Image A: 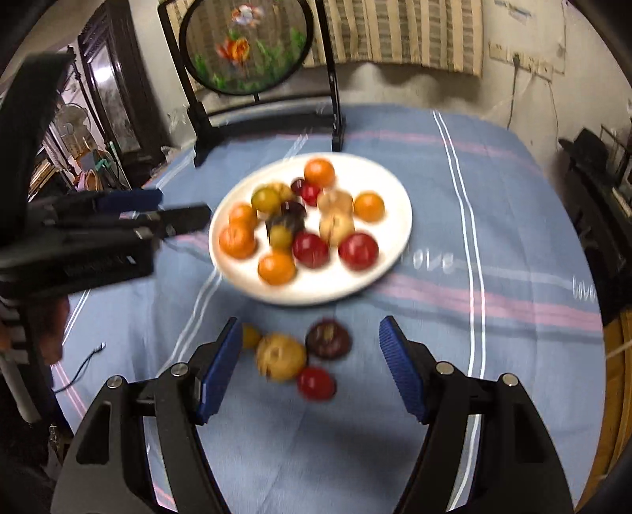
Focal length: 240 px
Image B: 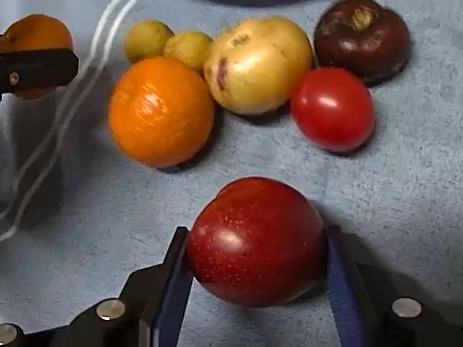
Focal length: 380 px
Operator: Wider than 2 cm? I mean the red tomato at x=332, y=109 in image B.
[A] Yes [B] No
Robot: [A]
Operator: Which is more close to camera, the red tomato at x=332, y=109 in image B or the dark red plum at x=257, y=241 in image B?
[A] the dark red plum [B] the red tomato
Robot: [A]
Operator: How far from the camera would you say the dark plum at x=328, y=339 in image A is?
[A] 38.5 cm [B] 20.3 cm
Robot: [B]
